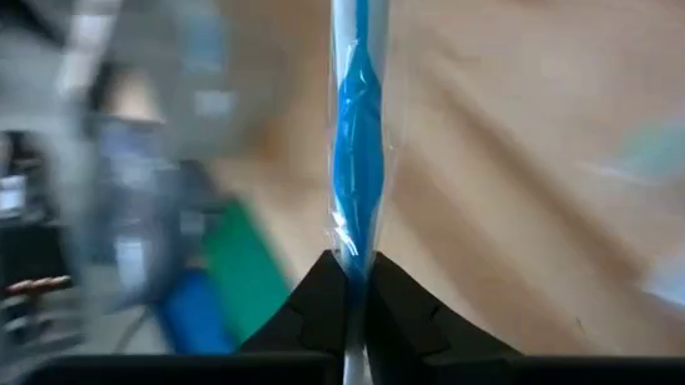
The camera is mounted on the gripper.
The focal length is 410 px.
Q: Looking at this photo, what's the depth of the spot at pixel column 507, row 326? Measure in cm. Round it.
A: It's about 24 centimeters away.
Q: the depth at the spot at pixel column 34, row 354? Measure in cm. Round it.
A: The camera is 286 centimeters from the spot at pixel column 34, row 354.
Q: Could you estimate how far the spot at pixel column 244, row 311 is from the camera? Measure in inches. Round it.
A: The spot at pixel column 244, row 311 sits about 15 inches away.
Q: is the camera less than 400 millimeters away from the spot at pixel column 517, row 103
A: Yes.
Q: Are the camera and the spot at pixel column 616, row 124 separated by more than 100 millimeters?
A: Yes.
